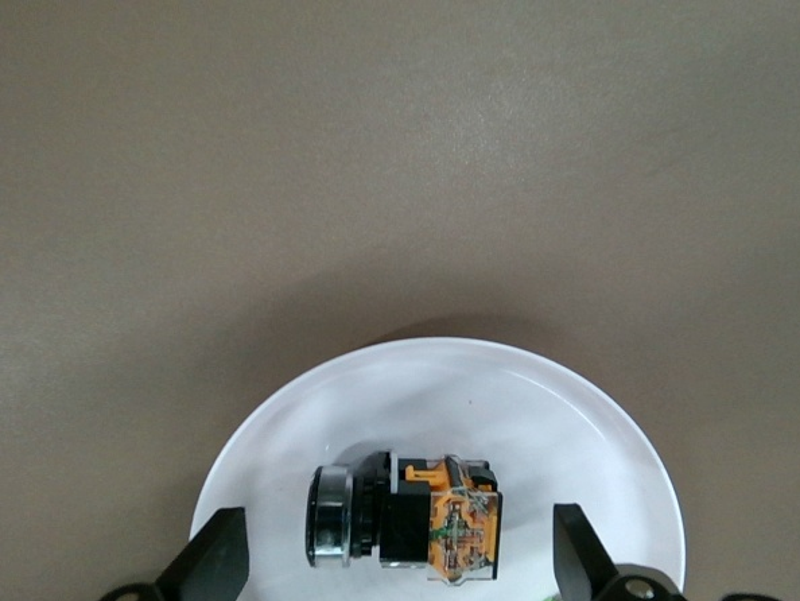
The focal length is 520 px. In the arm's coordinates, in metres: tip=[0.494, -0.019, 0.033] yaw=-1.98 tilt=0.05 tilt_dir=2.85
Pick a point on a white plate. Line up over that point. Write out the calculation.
White plate: pixel (423, 398)
Where the gripper would land: (401, 498)
Gap right in the picture ≈ 0.008 m
Gap up in the picture ≈ 0.027 m
Picture right, in the arm's axes = (cos(yaw), sin(yaw)) = (cos(-1.98), sin(-1.98)) = (-0.398, -0.917)
Picture up, in the arm's axes = (-sin(yaw), cos(yaw)) = (0.917, -0.398)
Move = gap right · picture right + gap up · picture up = 0.008 · (-0.398, -0.917) + 0.027 · (0.917, -0.398) = (0.022, -0.018) m
Goal = tip + move = (0.494, -0.019) + (0.022, -0.018) = (0.516, -0.037) m
Distance to move = √(0.022² + (-0.018)²) = 0.028 m
Already lined up (within 0.02 m)? 0.028 ≥ 0.02, so no
